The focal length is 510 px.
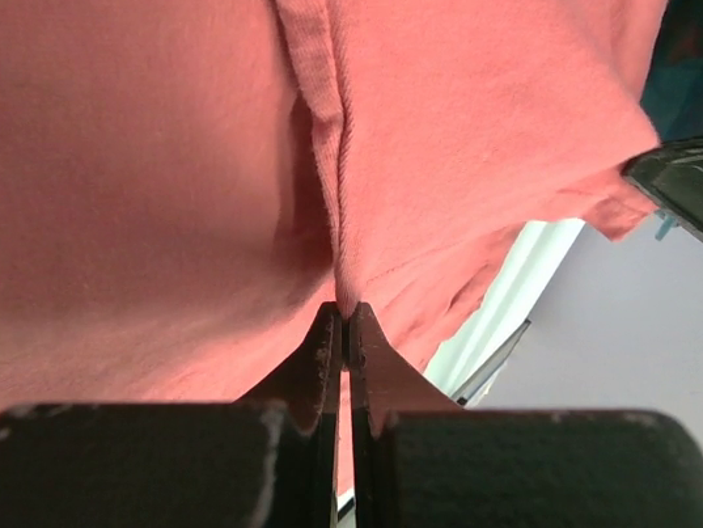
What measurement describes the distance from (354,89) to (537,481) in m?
0.094

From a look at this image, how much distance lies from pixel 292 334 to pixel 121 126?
0.096 meters

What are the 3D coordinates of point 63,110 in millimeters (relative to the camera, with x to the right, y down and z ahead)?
(-40, -21, 70)

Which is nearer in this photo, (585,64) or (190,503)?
(190,503)

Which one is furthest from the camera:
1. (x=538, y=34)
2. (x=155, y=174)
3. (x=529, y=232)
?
(x=529, y=232)

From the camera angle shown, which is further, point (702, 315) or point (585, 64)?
point (702, 315)

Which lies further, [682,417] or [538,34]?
[682,417]

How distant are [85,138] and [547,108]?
0.469 ft

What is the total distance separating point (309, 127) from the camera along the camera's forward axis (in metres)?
0.114

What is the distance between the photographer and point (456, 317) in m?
0.318

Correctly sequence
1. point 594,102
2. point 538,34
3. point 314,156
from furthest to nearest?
1. point 594,102
2. point 538,34
3. point 314,156

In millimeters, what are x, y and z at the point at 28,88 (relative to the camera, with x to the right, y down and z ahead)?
(-42, -23, 65)

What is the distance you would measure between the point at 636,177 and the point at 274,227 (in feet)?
0.572

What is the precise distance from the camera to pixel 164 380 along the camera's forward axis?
0.413 feet

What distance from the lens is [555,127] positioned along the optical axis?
175mm

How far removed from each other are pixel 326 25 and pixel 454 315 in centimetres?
23.7

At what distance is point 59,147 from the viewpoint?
7.3 centimetres

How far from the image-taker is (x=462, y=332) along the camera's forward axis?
1.332 ft

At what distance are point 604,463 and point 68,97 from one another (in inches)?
2.98

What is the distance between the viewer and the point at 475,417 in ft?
0.113

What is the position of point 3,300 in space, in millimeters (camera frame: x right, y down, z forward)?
(-55, 6, 80)

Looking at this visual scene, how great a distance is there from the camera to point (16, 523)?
30mm

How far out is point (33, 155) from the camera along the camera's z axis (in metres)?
0.071
